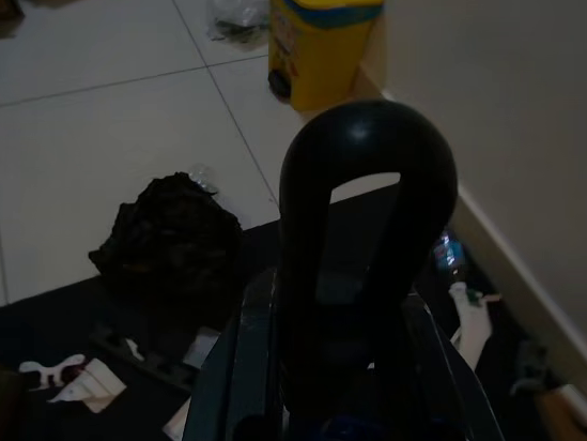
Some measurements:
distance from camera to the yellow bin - 851 millimetres
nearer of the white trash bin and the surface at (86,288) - Not visible
